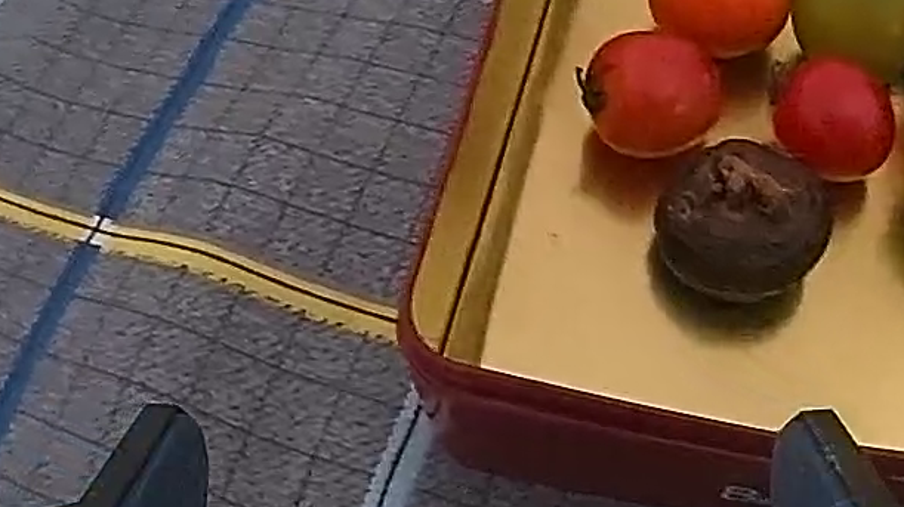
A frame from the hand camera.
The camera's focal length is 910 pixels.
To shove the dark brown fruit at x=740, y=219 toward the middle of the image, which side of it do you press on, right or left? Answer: Right.
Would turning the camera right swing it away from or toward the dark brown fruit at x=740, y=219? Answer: Toward.
